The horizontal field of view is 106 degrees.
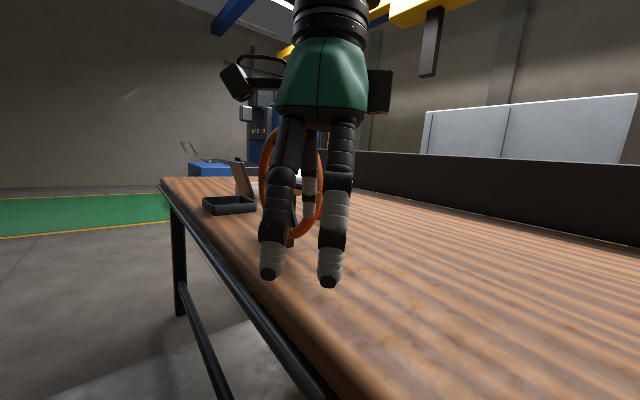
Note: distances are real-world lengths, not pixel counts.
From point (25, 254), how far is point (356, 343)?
10.439 ft

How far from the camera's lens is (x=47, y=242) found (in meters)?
2.35

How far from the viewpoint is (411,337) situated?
0.27 m

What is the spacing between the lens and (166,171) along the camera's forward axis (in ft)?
19.66

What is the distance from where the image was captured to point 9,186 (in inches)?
177.16

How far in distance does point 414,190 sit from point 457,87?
5293 mm

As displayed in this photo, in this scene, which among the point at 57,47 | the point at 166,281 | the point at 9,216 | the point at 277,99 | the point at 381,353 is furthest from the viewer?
the point at 57,47

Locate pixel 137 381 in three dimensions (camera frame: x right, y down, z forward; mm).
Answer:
(-798, 793, 1055)

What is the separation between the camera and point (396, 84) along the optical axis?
6300 mm

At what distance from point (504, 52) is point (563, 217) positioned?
526.1 centimetres

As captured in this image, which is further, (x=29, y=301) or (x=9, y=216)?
(x=9, y=216)

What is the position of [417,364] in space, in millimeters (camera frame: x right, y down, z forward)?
(93, 157, 231)

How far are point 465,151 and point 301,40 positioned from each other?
3.34 m

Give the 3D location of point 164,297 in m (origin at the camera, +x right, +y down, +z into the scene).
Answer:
(-1.062, 0.666, 1.649)

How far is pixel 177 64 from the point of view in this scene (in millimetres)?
5714

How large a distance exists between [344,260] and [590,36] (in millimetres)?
5814

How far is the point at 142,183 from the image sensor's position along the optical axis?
18.830 feet

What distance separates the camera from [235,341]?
51.58 inches

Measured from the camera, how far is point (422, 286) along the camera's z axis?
37.4cm

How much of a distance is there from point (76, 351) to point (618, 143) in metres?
4.00

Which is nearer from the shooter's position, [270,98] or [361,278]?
[361,278]

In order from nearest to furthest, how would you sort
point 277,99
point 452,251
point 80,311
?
point 277,99, point 452,251, point 80,311

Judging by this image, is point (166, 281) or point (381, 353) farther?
point (166, 281)
